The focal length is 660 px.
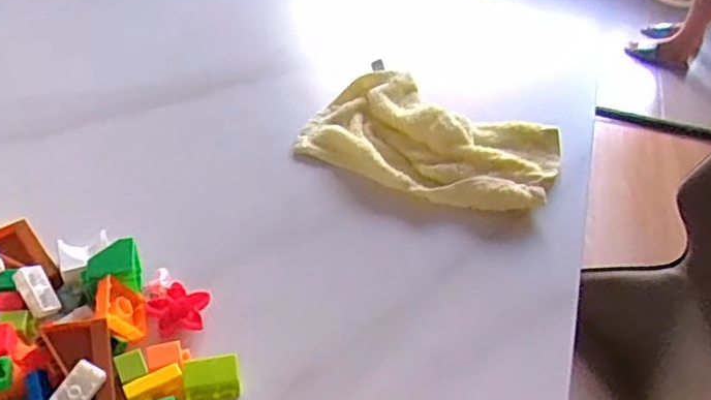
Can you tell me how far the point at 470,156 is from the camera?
552mm

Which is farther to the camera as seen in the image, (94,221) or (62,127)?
(62,127)

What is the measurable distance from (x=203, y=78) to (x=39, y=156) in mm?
170

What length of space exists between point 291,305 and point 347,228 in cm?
8.6

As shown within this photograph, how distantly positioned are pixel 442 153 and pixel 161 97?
0.281 m

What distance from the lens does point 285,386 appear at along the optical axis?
0.398m

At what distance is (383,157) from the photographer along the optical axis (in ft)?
1.874

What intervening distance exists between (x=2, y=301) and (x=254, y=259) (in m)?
0.161

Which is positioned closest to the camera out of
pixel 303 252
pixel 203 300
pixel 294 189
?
pixel 203 300

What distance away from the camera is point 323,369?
40.9cm

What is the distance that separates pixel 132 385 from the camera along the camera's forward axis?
37.6cm

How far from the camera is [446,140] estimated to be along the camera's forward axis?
1.842 feet

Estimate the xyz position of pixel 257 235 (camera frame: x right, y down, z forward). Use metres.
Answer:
(-0.074, 0.026, 0.498)

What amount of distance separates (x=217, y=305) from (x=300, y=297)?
5.5 centimetres

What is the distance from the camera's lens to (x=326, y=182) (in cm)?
54.1

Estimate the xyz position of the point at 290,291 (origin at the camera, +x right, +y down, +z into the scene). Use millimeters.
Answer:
(-44, 63, 452)

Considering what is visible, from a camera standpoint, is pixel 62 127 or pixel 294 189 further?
pixel 62 127

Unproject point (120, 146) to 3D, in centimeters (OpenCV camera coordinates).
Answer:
(-21.1, -4.8, 59.6)

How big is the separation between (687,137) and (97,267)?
1.996 m

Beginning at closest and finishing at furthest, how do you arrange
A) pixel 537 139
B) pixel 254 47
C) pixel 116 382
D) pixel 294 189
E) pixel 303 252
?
pixel 116 382 → pixel 303 252 → pixel 294 189 → pixel 537 139 → pixel 254 47

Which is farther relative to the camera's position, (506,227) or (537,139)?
(537,139)

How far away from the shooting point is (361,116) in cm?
60.0

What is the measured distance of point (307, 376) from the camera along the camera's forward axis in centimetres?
40.2
